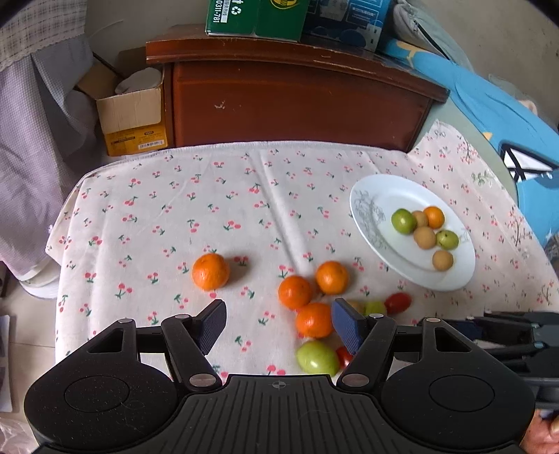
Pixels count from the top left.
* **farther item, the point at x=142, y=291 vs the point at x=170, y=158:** point at x=170, y=158
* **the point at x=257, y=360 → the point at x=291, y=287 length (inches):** 2.6
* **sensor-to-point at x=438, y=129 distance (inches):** 15.2
